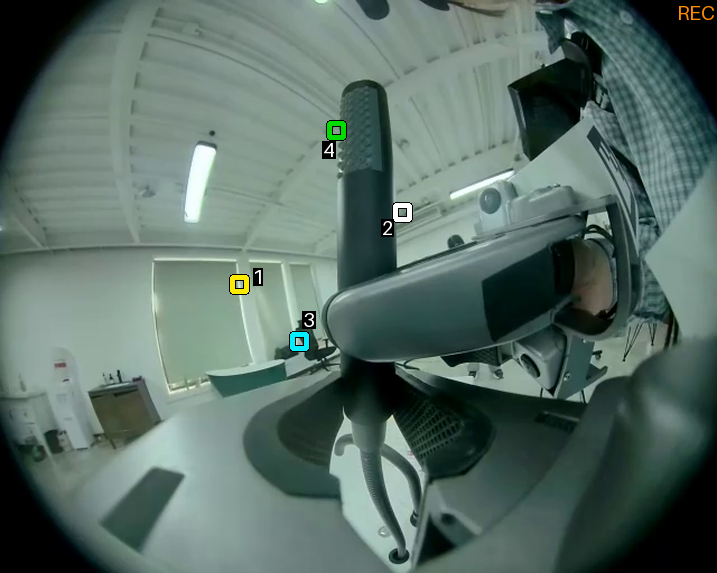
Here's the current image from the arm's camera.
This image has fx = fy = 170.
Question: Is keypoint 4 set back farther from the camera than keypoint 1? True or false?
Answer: False

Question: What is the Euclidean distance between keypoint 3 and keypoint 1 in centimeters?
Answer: About 185 centimeters

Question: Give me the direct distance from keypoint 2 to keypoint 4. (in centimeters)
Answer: About 250 centimeters

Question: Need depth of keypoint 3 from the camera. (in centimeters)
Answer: About 373 centimeters

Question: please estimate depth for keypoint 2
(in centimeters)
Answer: About 363 centimeters

